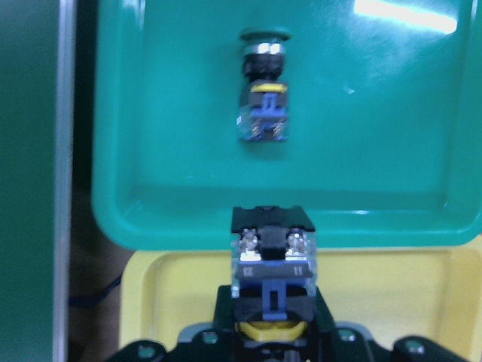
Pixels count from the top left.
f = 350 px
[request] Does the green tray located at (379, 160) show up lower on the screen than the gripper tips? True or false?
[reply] False
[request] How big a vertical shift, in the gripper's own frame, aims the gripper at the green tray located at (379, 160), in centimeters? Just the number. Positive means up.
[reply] +6.3
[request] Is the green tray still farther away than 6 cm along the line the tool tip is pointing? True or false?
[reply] True
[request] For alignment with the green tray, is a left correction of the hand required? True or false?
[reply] False
